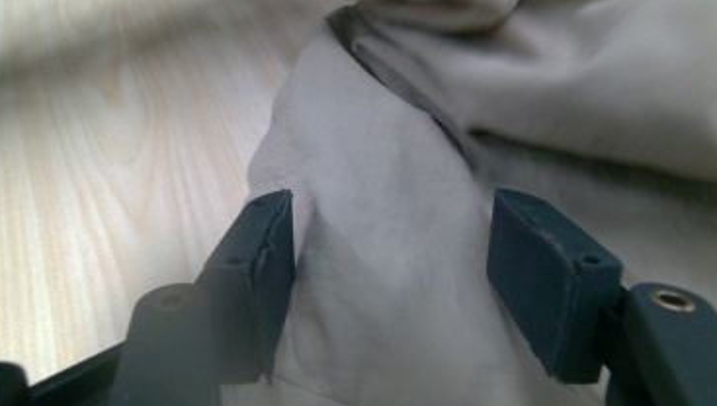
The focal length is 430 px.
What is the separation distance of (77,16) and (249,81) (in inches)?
5.07

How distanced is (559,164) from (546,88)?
0.024 m

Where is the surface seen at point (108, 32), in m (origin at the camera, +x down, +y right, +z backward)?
(-0.086, -0.125, -0.208)

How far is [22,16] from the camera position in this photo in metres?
0.232

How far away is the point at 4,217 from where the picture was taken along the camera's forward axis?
0.495 feet

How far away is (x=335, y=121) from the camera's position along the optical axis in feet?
0.473

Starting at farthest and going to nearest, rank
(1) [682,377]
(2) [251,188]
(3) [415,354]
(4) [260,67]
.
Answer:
(4) [260,67], (2) [251,188], (3) [415,354], (1) [682,377]

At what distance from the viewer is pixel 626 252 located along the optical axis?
0.105m

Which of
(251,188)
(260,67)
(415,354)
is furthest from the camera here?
(260,67)

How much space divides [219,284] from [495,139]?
102mm

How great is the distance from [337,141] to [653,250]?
9.1 centimetres

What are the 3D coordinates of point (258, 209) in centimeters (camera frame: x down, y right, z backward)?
(0.1, -2.1, -9.0)

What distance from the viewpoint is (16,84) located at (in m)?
0.195

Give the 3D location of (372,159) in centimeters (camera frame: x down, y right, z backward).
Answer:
(-1.3, 0.4, -13.0)

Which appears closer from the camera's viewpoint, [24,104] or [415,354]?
[415,354]

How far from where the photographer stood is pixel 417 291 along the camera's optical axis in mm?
97

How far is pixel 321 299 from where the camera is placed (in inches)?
3.89

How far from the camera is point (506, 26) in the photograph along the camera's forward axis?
5.98 inches

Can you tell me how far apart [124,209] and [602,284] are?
14.2 cm

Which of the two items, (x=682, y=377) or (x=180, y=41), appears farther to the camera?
(x=180, y=41)

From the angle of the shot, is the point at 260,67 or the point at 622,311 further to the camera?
the point at 260,67

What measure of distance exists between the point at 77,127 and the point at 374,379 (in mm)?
160

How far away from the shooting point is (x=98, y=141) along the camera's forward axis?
0.165 meters
